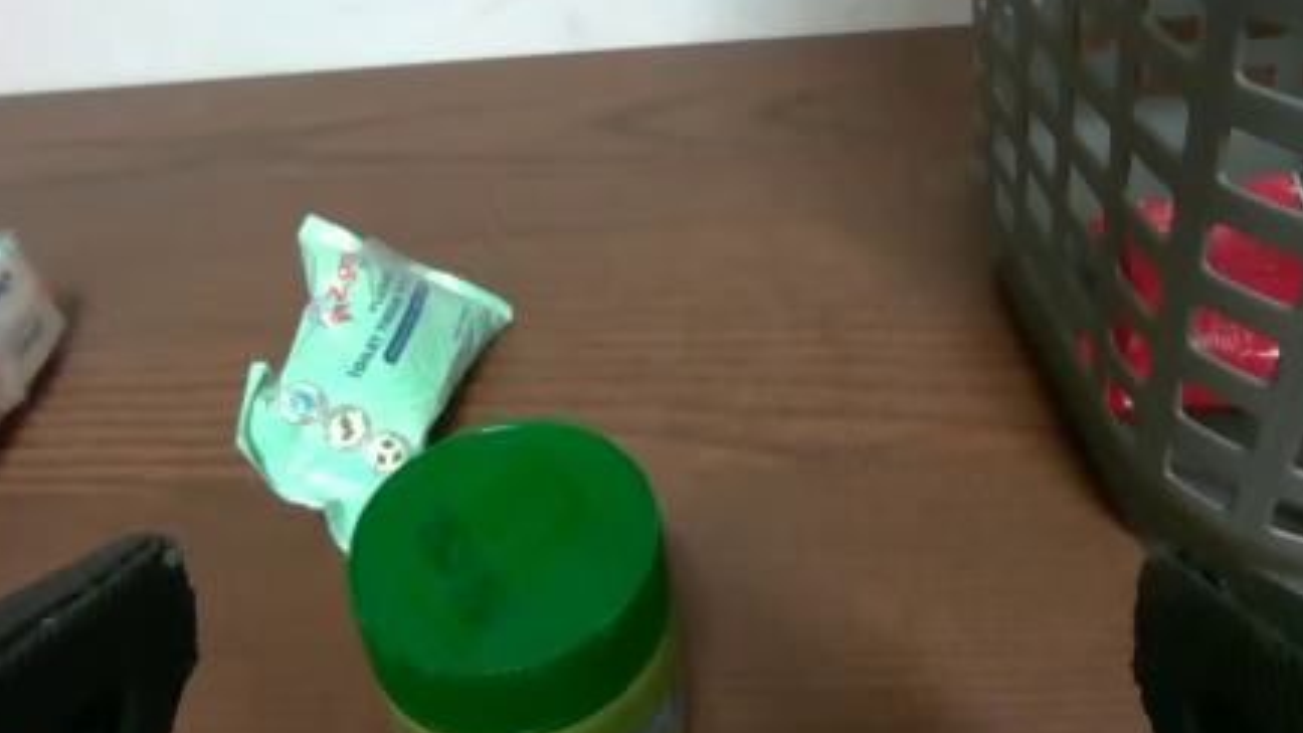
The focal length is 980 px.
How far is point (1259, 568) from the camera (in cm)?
24.9
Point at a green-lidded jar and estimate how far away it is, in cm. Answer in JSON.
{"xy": [508, 550], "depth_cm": 20.3}
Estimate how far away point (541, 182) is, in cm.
49.1
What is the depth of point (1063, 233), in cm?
28.7
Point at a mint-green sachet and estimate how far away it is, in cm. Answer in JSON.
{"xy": [399, 324], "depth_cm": 33.6}
